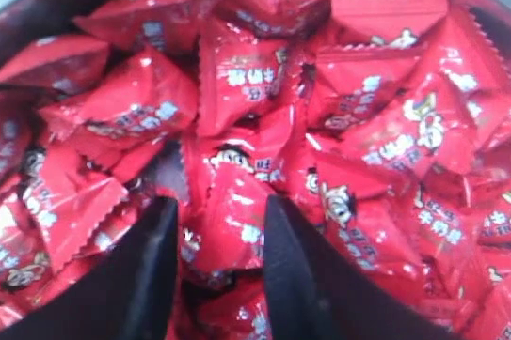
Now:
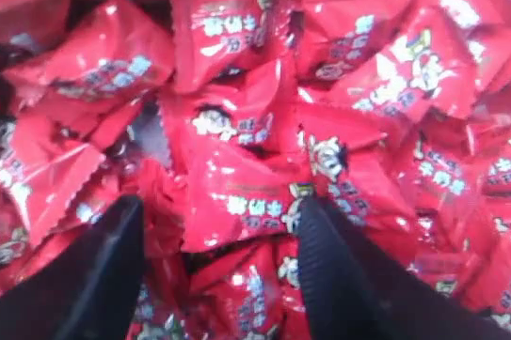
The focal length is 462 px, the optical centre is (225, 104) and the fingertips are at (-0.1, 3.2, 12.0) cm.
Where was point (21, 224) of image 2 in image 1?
[43, 249]
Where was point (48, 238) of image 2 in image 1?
[68, 263]
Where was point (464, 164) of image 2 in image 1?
[461, 215]
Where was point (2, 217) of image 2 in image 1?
[27, 241]
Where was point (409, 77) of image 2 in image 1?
[416, 136]
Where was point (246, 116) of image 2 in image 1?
[262, 156]
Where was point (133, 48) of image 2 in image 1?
[162, 94]
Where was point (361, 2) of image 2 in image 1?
[370, 64]
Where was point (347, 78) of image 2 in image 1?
[356, 131]
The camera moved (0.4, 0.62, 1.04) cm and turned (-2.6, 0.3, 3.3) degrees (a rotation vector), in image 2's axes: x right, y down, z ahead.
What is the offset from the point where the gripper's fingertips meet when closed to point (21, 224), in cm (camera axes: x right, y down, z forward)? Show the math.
Same point in image 1: (43, 249)
Lens distortion: small
Corrected for the turn = (43, 249) rotated by (2.6, -0.3, -3.3) degrees = (51, 237)
Parallax in x = 51 - 21 = 30 px
Pixels from centre = 51 - 225 = -174 px
Depth = (focal length * move right - pixels from centre * move ahead) / parallax = (462 * 0.4 - (-174) * 1.04) / 30 = (184.8 - (-180.96)) / 30 = 365.76 / 30 = 12.2 cm
Right of the camera = (x - centre x) * depth / focal length = (21 - 225) * 12.2 / 462 = -5.4 cm
Down from the camera = (y - centre y) * depth / focal length = (224 - 104) * 12.2 / 462 = 3.2 cm
From the fingertips = (right, down, depth) - fingertips = (-5.4, 3.2, 12.2) - (-0.1, 3.2, 12.0) = (-5.3, 0.0, 0.2) cm
If I closed now, would that point be between the fingertips? no
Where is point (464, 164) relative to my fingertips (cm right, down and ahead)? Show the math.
Same point in image 1: (461, 215)
Lens distortion: small
Corrected for the turn = (461, 215) rotated by (2.6, -0.3, -3.3) degrees = (461, 179)
Parallax in y = 179 - 164 = 15 px
Pixels from centre = 179 - 104 = 75 px
Depth = (focal length * move down - pixels from centre * move ahead) / parallax = (462 * 0.62 - 75 * 1.04) / 15 = (286.44 - 78) / 15 = 208.44 / 15 = 13.9 cm
Right of the camera = (x - centre x) * depth / focal length = (464 - 225) * 13.9 / 462 = 7.2 cm
Down from the camera = (y - centre y) * depth / focal length = (164 - 104) * 13.9 / 462 = 1.8 cm
From the fingertips = (right, down, depth) - fingertips = (7.2, 1.8, 13.9) - (-0.1, 3.2, 12.0) = (7.3, -1.4, 1.9) cm
If I closed now, would that point be between the fingertips? no
